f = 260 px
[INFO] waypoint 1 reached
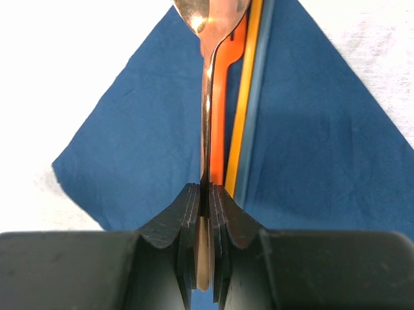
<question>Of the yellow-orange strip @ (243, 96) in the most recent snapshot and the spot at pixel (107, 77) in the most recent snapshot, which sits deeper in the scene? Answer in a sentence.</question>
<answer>The spot at pixel (107, 77) in the most recent snapshot sits farther back.</answer>
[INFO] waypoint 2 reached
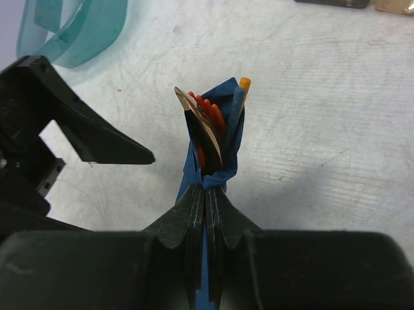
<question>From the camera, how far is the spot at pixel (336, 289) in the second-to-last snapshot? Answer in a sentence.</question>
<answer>I'd say 0.029 m.</answer>
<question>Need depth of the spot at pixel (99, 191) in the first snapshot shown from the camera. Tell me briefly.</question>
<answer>Maybe 0.195 m.</answer>
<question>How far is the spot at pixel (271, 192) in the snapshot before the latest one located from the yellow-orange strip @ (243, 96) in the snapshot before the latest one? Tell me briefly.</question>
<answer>Around 0.060 m, point to point.</answer>
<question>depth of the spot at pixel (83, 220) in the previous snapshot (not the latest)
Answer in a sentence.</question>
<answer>The depth is 0.216 m.</answer>
